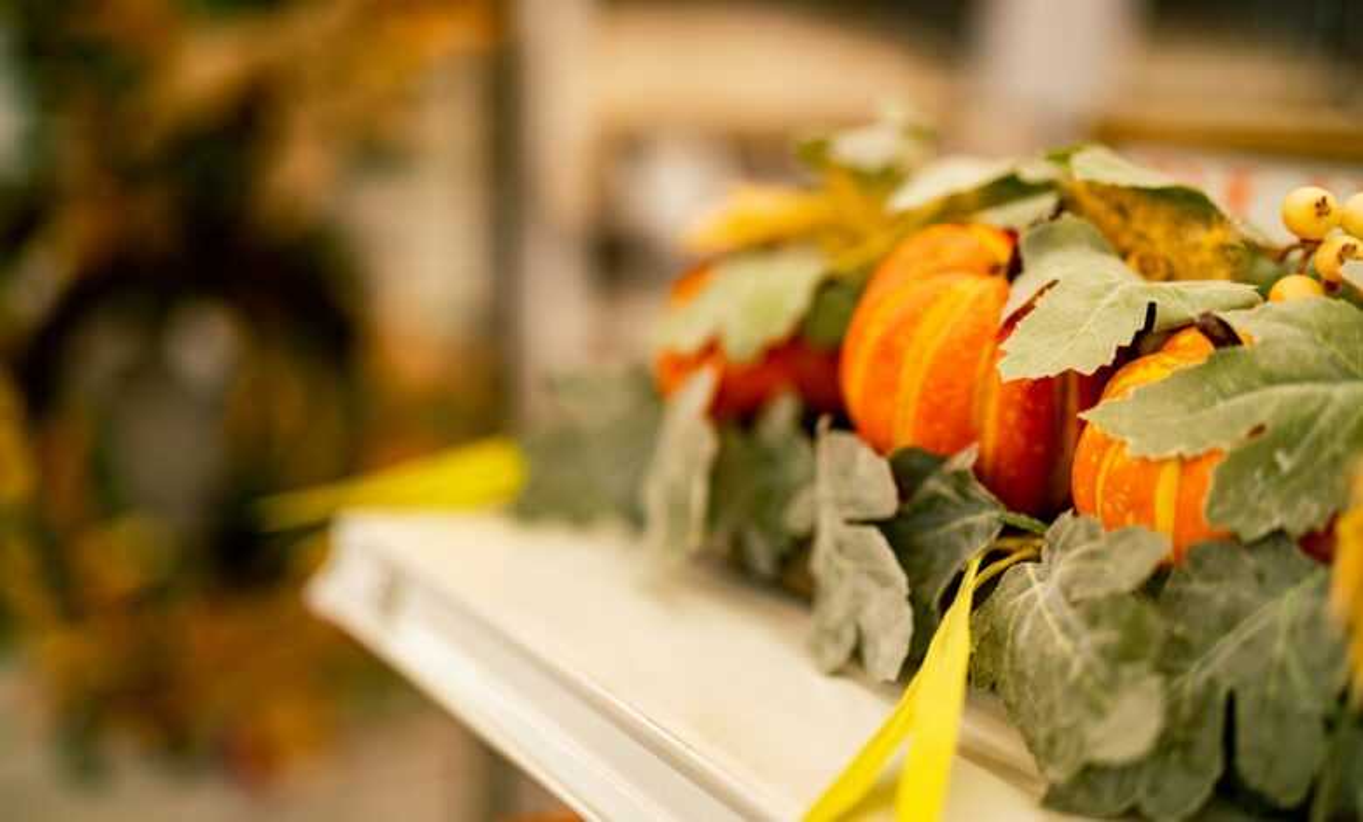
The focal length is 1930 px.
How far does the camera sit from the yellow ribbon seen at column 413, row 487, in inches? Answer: 25.8
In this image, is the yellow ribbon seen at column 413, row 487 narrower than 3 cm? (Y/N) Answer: Y
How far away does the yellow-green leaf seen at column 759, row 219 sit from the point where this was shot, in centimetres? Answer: 60.4
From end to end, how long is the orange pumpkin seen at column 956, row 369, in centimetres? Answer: 7.8
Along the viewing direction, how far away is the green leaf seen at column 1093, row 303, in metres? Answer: 0.461
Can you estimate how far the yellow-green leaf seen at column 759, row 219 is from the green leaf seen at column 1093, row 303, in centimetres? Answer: 16.4
